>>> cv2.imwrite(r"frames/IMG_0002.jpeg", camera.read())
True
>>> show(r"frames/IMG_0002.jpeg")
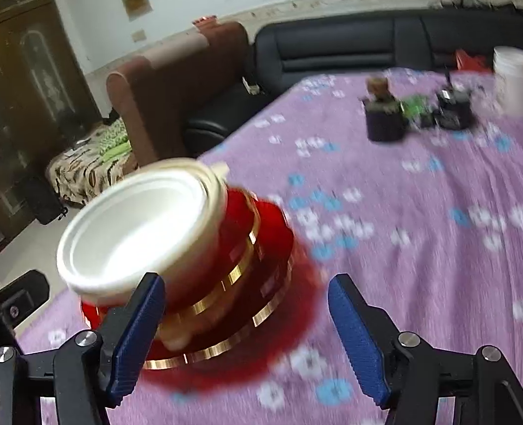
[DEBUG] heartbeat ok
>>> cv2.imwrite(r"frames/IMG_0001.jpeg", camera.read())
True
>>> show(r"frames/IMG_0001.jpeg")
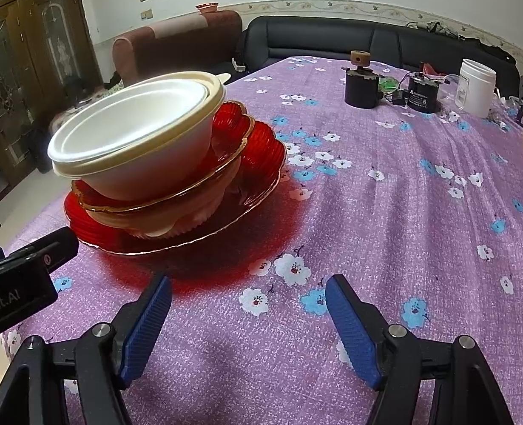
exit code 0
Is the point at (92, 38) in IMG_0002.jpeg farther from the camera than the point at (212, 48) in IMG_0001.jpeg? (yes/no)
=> yes
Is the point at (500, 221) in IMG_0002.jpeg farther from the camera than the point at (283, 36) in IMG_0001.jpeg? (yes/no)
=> no
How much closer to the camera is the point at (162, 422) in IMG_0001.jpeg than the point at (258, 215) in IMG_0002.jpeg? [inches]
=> 5.2 inches
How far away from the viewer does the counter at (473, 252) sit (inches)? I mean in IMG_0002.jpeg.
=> 8.9 inches
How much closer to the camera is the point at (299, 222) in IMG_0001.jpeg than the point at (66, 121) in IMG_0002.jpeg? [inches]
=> 93.0 inches
